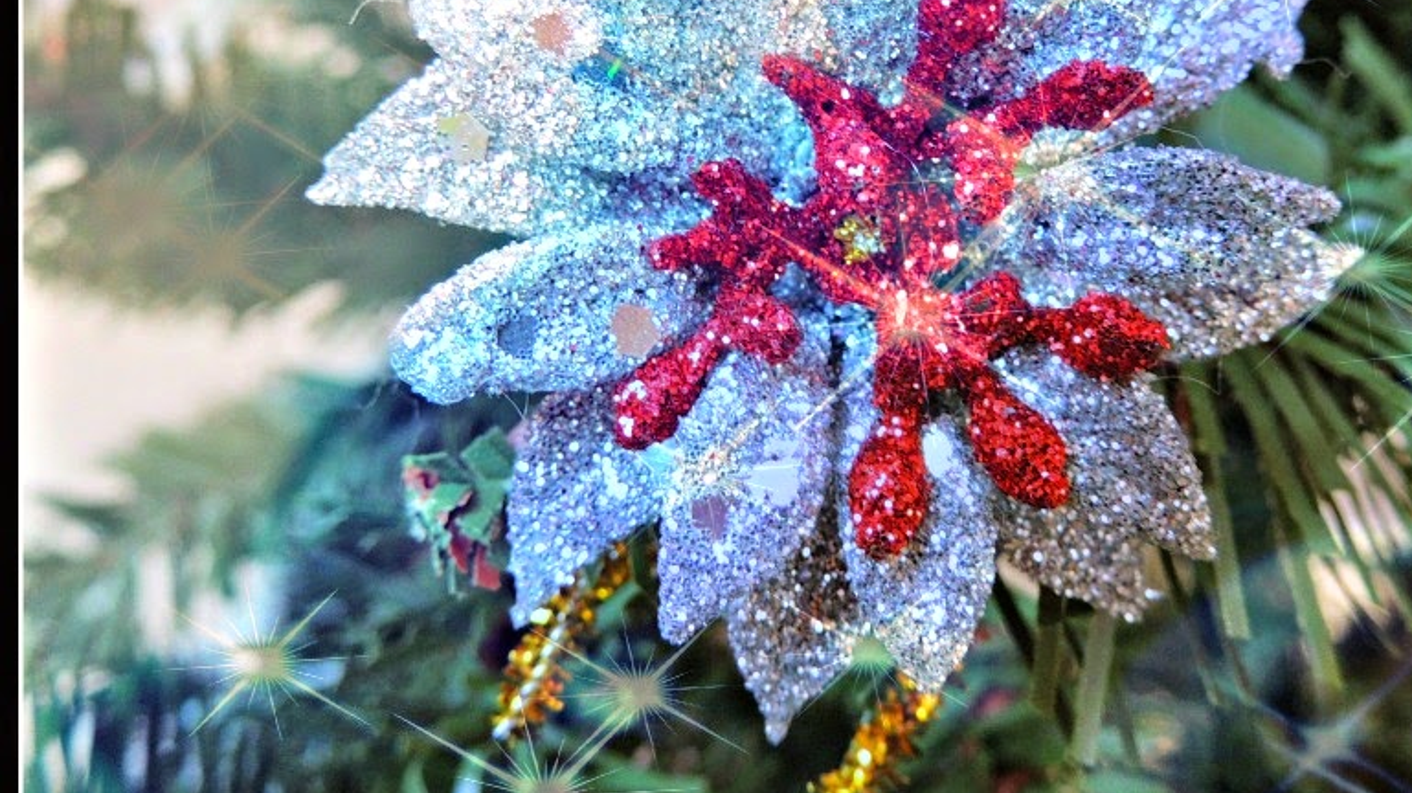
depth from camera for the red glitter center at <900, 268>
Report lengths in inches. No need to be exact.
5 inches

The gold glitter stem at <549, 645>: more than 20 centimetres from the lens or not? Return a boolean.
false

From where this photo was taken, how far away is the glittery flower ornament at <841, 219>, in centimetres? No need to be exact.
11 centimetres

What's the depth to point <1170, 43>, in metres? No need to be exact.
0.12 metres

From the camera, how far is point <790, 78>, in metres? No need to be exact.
0.11 metres

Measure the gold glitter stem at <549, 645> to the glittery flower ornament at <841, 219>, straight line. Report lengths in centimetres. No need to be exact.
7 centimetres

